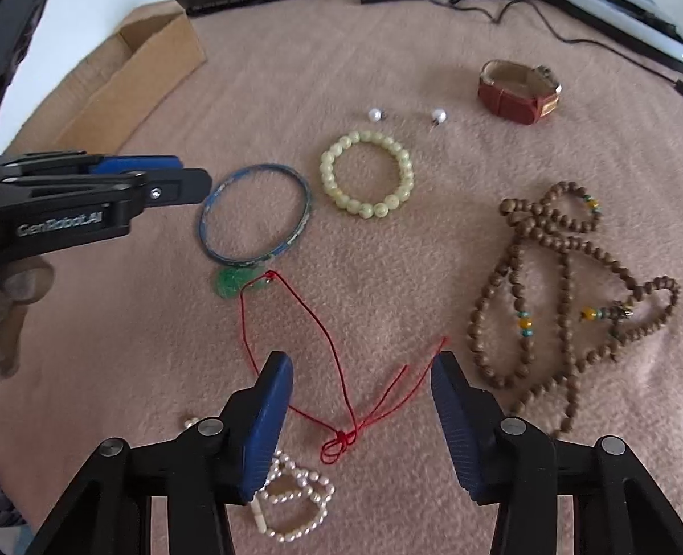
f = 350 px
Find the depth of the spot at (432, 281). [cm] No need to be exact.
Approximately 16 centimeters.

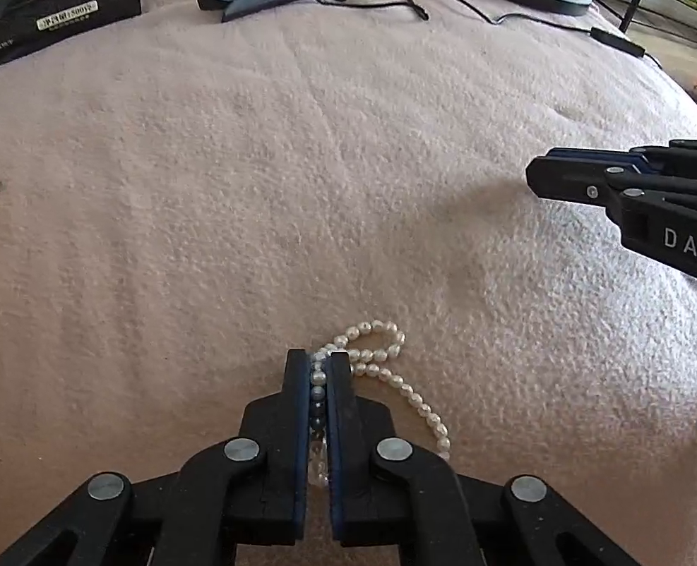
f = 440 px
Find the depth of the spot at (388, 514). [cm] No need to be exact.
Approximately 7 centimeters.

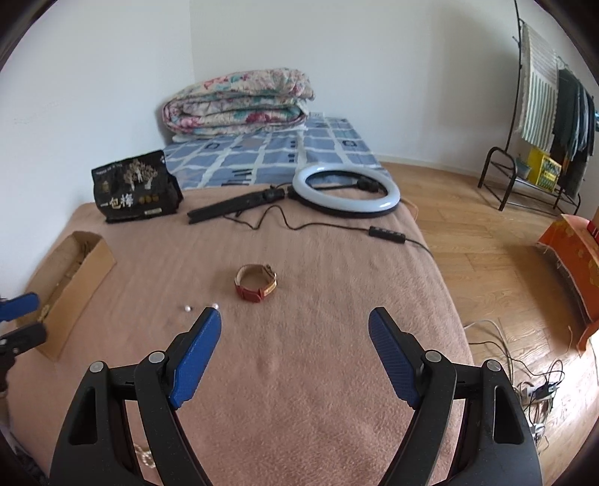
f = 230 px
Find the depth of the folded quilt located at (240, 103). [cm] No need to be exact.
Approximately 89 centimeters.

